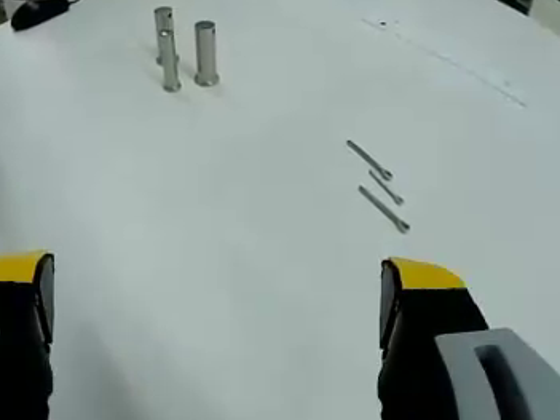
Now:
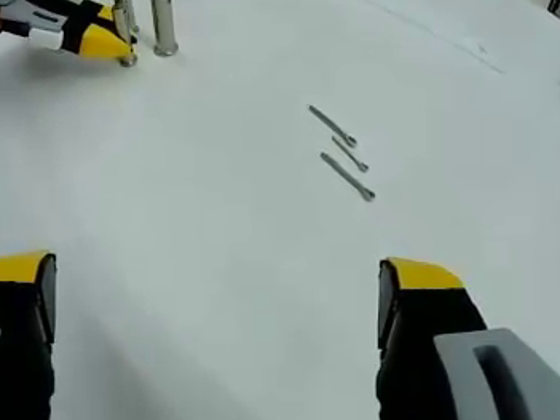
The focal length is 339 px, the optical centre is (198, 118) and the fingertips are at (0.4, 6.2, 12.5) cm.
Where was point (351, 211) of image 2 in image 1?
[380, 238]
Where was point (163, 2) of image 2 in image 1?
[207, 32]
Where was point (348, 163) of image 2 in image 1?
[384, 196]
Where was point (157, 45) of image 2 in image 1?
[198, 74]
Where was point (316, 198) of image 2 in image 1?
[353, 229]
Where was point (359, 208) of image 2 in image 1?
[392, 238]
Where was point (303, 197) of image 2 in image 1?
[341, 227]
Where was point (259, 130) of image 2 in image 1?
[298, 162]
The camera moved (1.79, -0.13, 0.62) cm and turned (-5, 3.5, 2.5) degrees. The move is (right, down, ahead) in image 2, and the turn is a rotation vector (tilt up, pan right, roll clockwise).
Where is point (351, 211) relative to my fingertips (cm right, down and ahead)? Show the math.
Same point in image 1: (380, 238)
Lens distortion: too large to triangulate
Depth by eye ≈ 21.0 cm
Right of the camera ≈ 10.5 cm
Down from the camera ≈ 6.4 cm
From the fingertips = (right, down, depth) - fingertips = (10.5, 6.4, 21.0) - (0.4, 6.2, 12.5) = (10.1, 0.2, 8.5) cm
Would the fingertips close on that exact spot? no
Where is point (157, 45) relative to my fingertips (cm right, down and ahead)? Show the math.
Same point in image 1: (198, 74)
Lens distortion: too large to triangulate
Depth by eye ≈ 33.7 cm
Right of the camera ≈ -4.2 cm
Down from the camera ≈ -7.4 cm
From the fingertips = (right, down, depth) - fingertips = (-4.2, -7.4, 33.7) - (0.4, 6.2, 12.5) = (-4.6, -13.6, 21.2) cm
Would the fingertips close on that exact spot? no
